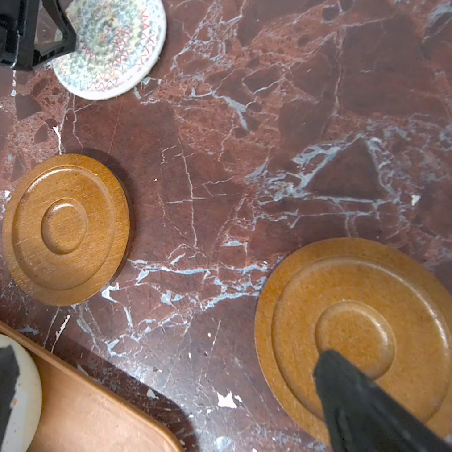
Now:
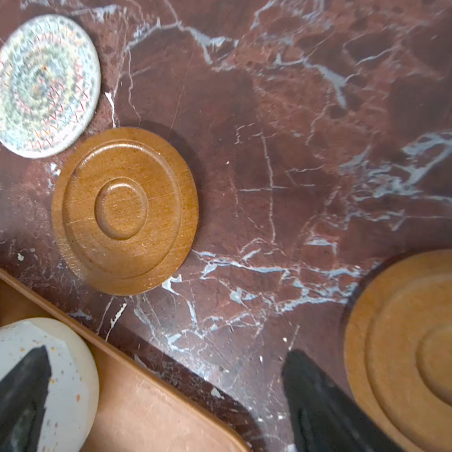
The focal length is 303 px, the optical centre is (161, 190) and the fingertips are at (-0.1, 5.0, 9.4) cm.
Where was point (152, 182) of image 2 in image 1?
[91, 200]
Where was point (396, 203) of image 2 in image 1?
[291, 204]
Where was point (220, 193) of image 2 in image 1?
[150, 207]
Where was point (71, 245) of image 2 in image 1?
[19, 263]
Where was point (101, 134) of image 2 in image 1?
[47, 162]
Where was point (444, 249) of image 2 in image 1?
[327, 238]
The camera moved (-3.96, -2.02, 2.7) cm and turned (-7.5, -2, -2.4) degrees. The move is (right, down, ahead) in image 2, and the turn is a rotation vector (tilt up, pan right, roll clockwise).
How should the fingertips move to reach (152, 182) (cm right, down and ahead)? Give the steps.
Same point in image 1: (91, 200)
Lens distortion: small
With the camera's turn undone = (91, 200) rotated by (7.5, 2, 2.4) degrees = (102, 158)
Parallax in x = 102 - 152 = -50 px
Pixels from centre = 102 - 161 = -59 px
Depth = (focal length * move right - pixels from centre * move ahead) / parallax = (303 * (-3.96) - (-59) * 2.7) / (-50) = (-1199.88 - (-159.3)) / (-50) = -1040.58 / (-50) = 20.8 cm
Right of the camera = (x - centre x) * depth / focal length = (152 - 161) * 20.8 / 303 = -0.6 cm
Down from the camera = (y - centre y) * depth / focal length = (182 - 190) * 20.8 / 303 = -0.5 cm
From the fingertips = (right, down, depth) - fingertips = (-0.6, -0.5, 20.8) - (-0.1, 5.0, 9.4) = (-0.5, -5.5, 11.4) cm
If I closed now, would that point be between the fingertips? no
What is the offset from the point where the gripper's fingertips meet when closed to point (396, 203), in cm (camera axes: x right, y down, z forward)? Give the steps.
Same point in image 1: (291, 204)
Lens distortion: small
With the camera's turn undone = (291, 204) rotated by (7.5, 2, 2.4) degrees = (304, 170)
Parallax in x = 304 - 396 = -92 px
Pixels from centre = 304 - 161 = 143 px
Depth = (focal length * move right - pixels from centre * move ahead) / parallax = (303 * (-3.96) - 143 * 2.7) / (-92) = (-1199.88 - 386.1) / (-92) = -1585.98 / (-92) = 17.2 cm
Right of the camera = (x - centre x) * depth / focal length = (396 - 161) * 17.2 / 303 = 13.3 cm
Down from the camera = (y - centre y) * depth / focal length = (203 - 190) * 17.2 / 303 = 0.7 cm
From the fingertips = (right, down, depth) - fingertips = (13.3, 0.7, 17.2) - (-0.1, 5.0, 9.4) = (13.4, -4.3, 7.8) cm
If I closed now, would that point be between the fingertips? no
